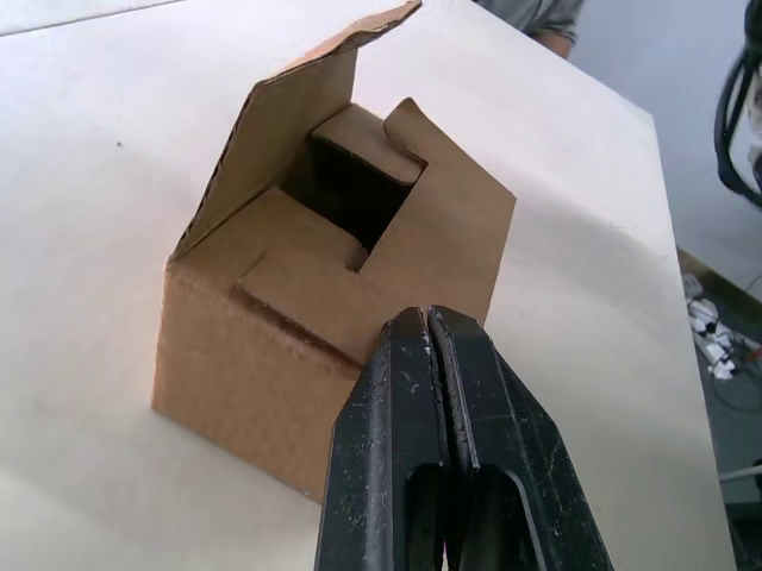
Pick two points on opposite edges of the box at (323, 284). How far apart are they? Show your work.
Physical size ≈ 12.1 cm
Edges: (231, 453), (419, 111)
Size in the image = √((419 − 231)² + (453 − 111)²) = 390 px
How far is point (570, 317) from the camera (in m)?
0.24
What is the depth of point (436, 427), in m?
0.06
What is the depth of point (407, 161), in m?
0.15
